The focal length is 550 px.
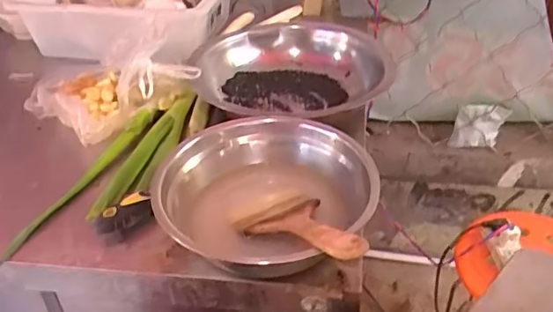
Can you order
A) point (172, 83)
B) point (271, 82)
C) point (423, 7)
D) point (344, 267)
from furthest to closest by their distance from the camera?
point (423, 7), point (271, 82), point (172, 83), point (344, 267)

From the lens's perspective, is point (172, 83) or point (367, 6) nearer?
point (172, 83)

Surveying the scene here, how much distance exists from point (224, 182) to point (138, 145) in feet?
0.533

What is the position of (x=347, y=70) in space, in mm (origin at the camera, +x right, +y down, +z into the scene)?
(113, -136, 877)

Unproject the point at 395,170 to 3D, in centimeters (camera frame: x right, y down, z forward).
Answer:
(29.8, 3.6, 136.7)

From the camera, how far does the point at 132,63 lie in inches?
29.85

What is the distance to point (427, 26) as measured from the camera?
46.39 inches

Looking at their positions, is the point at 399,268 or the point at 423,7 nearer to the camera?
the point at 423,7

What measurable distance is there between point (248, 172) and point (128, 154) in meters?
0.197

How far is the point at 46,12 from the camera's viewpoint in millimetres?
883

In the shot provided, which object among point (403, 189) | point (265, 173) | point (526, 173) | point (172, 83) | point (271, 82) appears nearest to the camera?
point (265, 173)

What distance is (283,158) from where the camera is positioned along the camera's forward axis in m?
0.654

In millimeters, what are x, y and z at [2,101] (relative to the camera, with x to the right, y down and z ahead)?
(-487, -96, 973)

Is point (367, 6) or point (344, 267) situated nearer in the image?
point (344, 267)

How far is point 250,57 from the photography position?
0.888m

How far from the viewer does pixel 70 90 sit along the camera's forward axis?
81.6 centimetres

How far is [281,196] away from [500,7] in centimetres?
74.5

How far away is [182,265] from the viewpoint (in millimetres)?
573

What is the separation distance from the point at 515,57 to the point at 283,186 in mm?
775

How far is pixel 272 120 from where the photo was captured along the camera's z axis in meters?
0.658

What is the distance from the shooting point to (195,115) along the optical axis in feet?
2.618

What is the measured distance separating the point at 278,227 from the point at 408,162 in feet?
2.796

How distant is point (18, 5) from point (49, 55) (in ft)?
0.434
